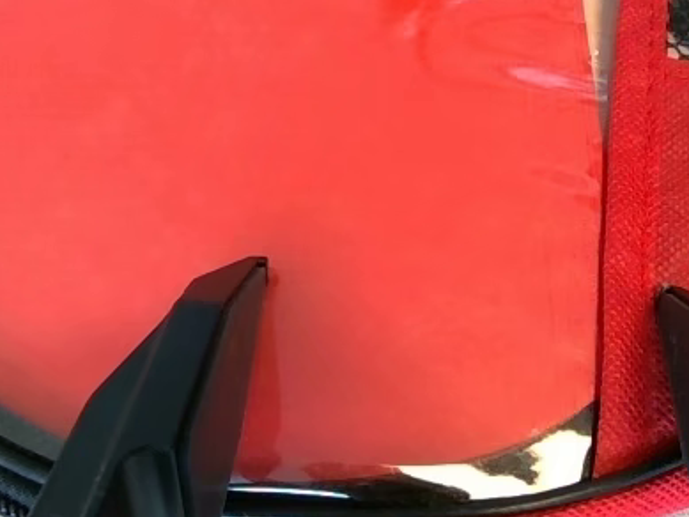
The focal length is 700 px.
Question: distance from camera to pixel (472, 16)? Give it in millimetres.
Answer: Estimated at 148 millimetres.

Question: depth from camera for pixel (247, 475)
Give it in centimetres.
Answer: It's roughly 11.2 centimetres from the lens.

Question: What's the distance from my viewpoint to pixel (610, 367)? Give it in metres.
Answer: Somewhere near 0.117 metres.

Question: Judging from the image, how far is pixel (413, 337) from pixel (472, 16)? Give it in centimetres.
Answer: Approximately 7.2 centimetres.

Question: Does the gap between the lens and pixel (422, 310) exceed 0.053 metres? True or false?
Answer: true

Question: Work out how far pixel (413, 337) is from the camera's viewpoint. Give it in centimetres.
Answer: About 12.1 centimetres.

